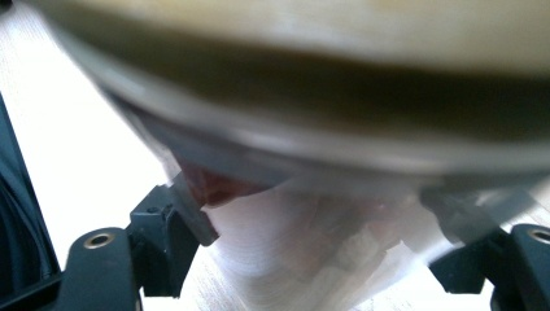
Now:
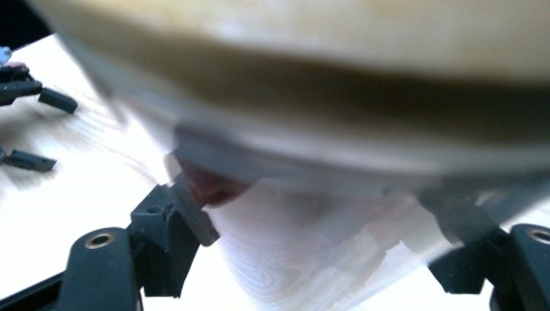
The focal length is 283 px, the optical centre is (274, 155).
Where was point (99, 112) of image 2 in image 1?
out of view
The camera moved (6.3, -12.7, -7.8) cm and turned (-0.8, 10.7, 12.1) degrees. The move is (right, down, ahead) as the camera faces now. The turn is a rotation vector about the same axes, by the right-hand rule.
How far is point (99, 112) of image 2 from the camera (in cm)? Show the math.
Same point in image 1: out of view, so can't triangulate
Estimated depth ≈ 39.4 cm
